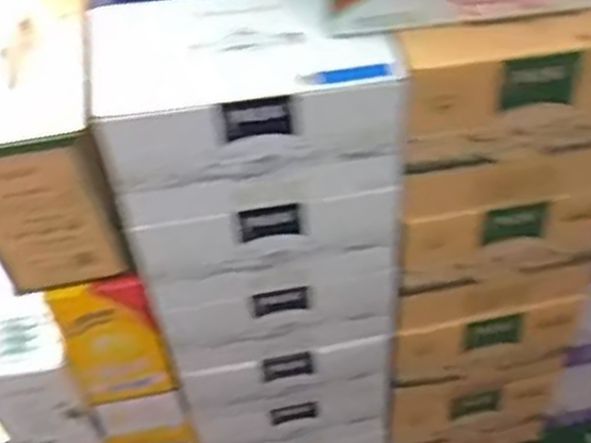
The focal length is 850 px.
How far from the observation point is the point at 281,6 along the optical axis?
0.849 m

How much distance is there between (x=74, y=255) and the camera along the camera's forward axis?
2.927 feet

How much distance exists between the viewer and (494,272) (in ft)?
3.329

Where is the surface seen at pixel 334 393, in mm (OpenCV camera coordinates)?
(56, 238, 1162)

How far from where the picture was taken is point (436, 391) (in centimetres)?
119.7

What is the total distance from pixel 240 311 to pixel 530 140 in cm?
37.8

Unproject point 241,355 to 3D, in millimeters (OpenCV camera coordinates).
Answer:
(-64, 165, 1047)

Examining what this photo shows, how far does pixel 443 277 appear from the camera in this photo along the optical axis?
99.8 centimetres

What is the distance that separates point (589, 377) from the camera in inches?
50.28

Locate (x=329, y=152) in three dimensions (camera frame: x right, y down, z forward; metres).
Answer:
(0.035, -0.066, 0.828)

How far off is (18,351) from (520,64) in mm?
640

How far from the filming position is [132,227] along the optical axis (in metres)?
0.852

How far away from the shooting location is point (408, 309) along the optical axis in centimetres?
103.2

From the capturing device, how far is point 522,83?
803 millimetres

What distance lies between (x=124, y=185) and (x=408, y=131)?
0.890 ft

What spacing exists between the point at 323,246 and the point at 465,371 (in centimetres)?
37.3

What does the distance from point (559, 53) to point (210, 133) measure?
0.333 m
